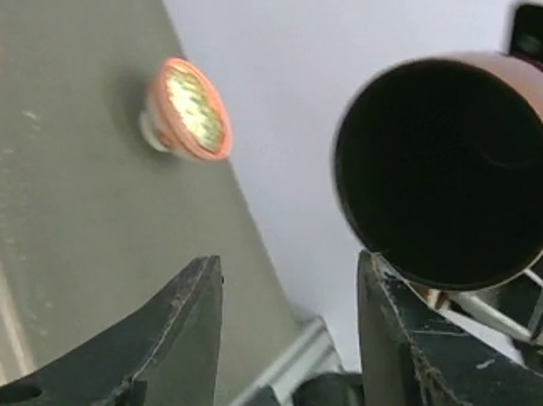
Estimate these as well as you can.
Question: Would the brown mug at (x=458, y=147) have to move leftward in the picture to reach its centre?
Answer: yes

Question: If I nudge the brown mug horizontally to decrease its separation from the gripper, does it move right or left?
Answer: left

